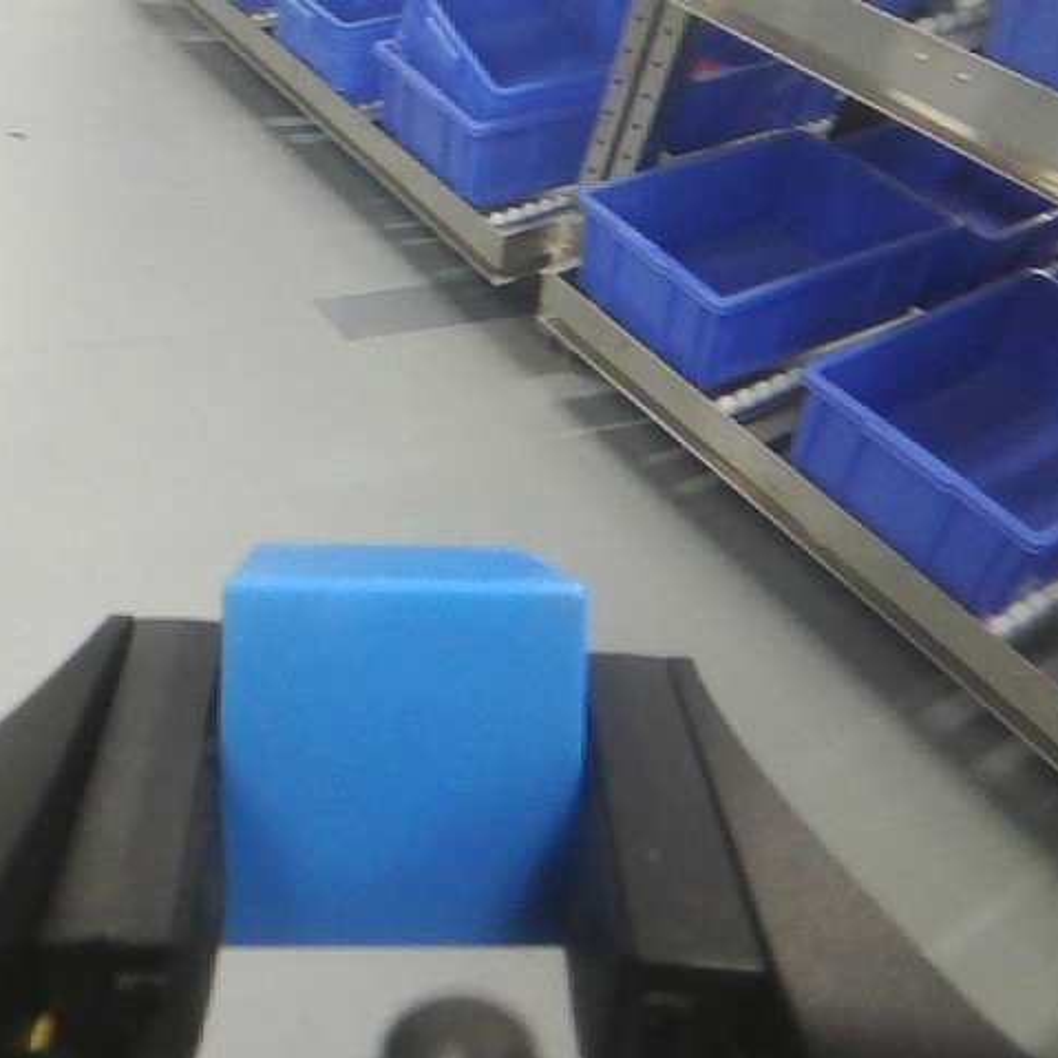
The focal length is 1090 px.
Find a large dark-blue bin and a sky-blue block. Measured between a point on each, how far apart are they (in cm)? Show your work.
Large dark-blue bin: at (955, 429), depth ≈ 153.8 cm
Sky-blue block: at (405, 685), depth ≈ 10.9 cm
Difference across the image ≈ 81.5 cm
Depth difference = 153.8 - 10.9 = 142.9 cm
Straight-line distance = √(difference across the image² + depth difference²) = √(81.5² + 142.9²) = 164.5 cm
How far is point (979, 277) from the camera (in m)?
1.687
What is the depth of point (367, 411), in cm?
173.7
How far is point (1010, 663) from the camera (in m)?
1.287
